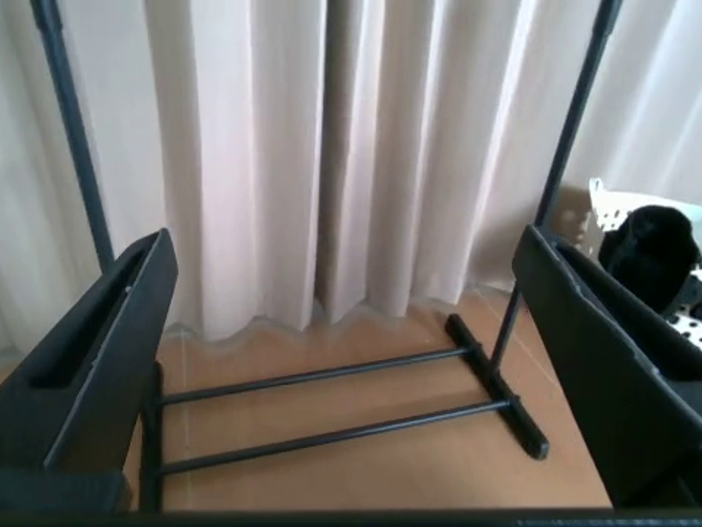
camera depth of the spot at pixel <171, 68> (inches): 31.3
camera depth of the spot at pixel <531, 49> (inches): 41.2
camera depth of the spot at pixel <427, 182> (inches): 45.4
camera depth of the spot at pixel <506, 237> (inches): 51.0
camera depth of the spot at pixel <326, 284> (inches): 45.1
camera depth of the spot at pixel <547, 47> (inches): 40.7
